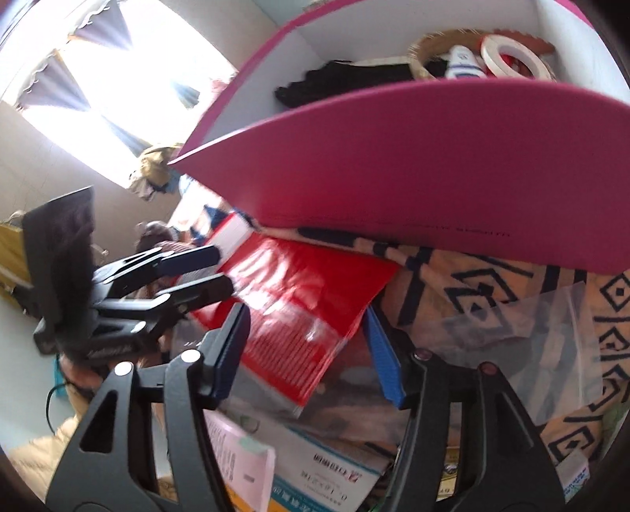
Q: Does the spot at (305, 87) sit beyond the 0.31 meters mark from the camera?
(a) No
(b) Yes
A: a
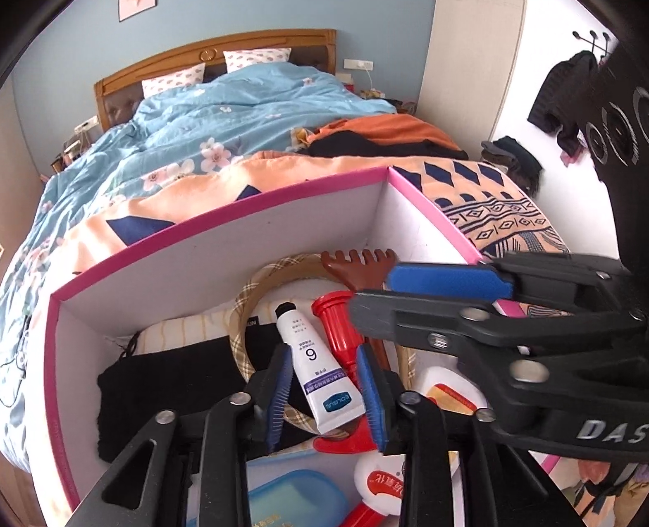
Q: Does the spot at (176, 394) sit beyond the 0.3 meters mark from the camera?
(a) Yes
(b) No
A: b
